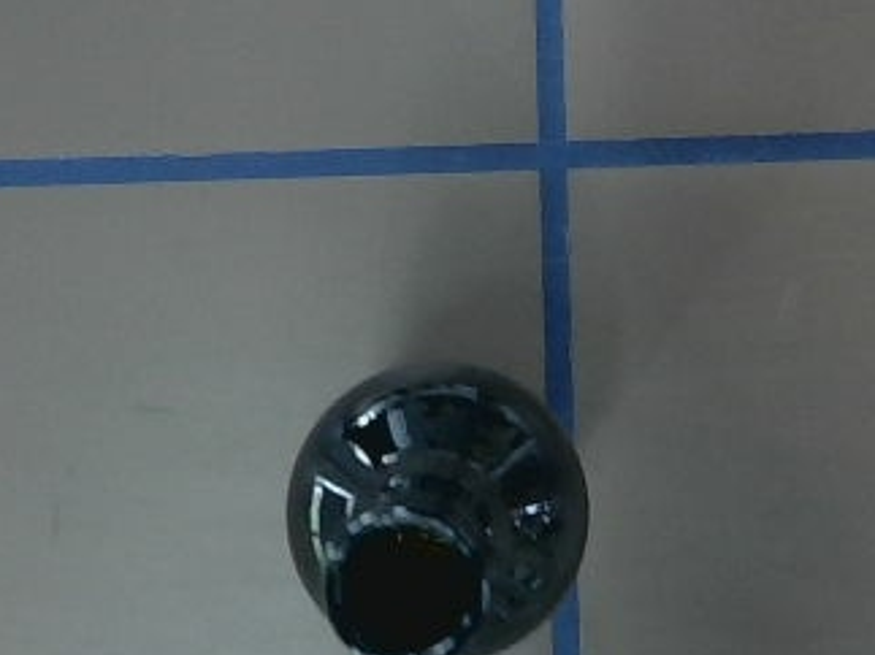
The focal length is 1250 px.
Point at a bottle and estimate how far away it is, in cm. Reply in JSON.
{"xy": [415, 453], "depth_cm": 28.3}
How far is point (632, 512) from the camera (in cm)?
44.5
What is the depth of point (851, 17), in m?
0.443
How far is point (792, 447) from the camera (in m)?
0.444
